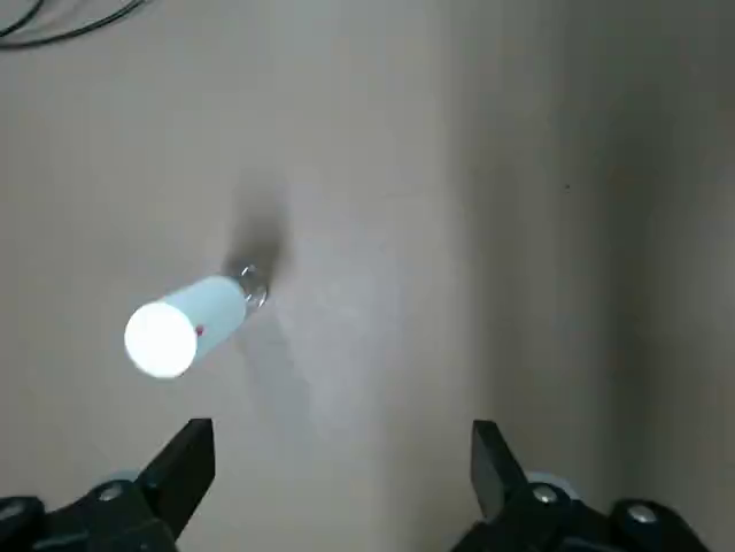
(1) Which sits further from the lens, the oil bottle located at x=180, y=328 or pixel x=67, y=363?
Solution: pixel x=67, y=363
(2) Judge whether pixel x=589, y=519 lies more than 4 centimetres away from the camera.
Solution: yes
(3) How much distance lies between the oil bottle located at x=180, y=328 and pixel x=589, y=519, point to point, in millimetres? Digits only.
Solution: 324
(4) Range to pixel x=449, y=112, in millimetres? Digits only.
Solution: 461
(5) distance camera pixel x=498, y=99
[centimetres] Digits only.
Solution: 45.4
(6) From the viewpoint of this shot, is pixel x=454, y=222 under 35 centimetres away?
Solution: no
